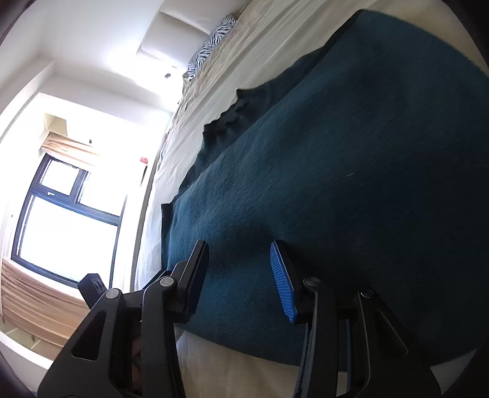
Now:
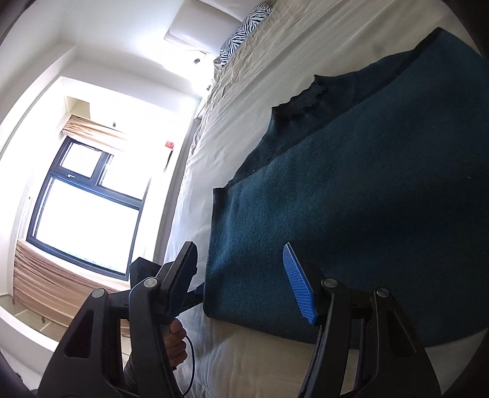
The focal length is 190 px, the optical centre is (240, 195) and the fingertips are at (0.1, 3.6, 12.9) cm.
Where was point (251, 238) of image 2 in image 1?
[179, 248]
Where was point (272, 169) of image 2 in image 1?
[196, 184]
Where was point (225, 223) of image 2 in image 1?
[169, 236]
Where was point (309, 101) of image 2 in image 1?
[233, 116]
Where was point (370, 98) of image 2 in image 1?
[276, 105]
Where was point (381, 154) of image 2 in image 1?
[267, 163]
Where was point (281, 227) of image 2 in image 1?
[195, 238]
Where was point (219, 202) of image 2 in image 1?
[167, 217]
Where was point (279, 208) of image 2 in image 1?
[195, 220]
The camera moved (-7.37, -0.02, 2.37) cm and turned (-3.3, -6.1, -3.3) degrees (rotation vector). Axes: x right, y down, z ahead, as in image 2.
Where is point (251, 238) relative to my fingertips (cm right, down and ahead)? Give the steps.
Same point in image 1: (179, 248)
Lens distortion: too large to triangulate
Depth by eye ≈ 24.3 cm
Right of the camera = (x - centre x) · depth / focal length = (251 - 240) · 24.3 / 190 = 1.4 cm
Down from the camera = (y - centre y) · depth / focal length = (238 - 195) · 24.3 / 190 = 5.5 cm
Offset = (right, down, depth) - fingertips = (1.4, 5.5, 24.3) - (0.1, 3.6, 12.9) = (1.3, 1.9, 11.4) cm
Between the fingers? no
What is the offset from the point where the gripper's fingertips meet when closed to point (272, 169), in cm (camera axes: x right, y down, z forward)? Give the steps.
Same point in image 1: (196, 184)
Lens distortion: small
With the camera's turn undone = (196, 184) rotated by (3.3, 6.1, 3.3) degrees = (218, 171)
Disparity in x = 218 - 272 = -54 px
Pixels from centre = 218 - 240 = -22 px
Depth = (focal length · move right - pixels from centre · move ahead) / disparity = (190 · (-7.37) - (-22) · 2.37) / (-54) = (-1400.3 - (-52.14)) / (-54) = -1348.16 / (-54) = 25.0 cm
Right of the camera = (x - centre x) · depth / focal length = (272 - 240) · 25.0 / 190 = 4.2 cm
Down from the camera = (y - centre y) · depth / focal length = (169 - 195) · 25.0 / 190 = -3.4 cm
Offset = (right, down, depth) - fingertips = (4.2, -3.4, 25.0) - (0.1, 3.6, 12.9) = (4.1, -7.0, 12.1) cm
Between the fingers? no
